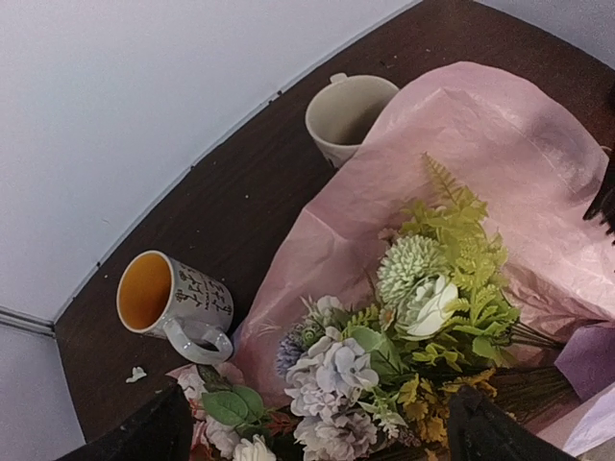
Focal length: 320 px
To pass between the small pale scrap at (x=137, y=372) and the cream mug at (x=344, y=109) without going around either, which side of the small pale scrap at (x=137, y=372) should the fingers skim past, left or right?
right

If I tell a helper to swap the small pale scrap at (x=137, y=372) with the cream mug at (x=344, y=109), in which direction would they carry the small pale scrap at (x=137, y=372) across the image, right or left?
right

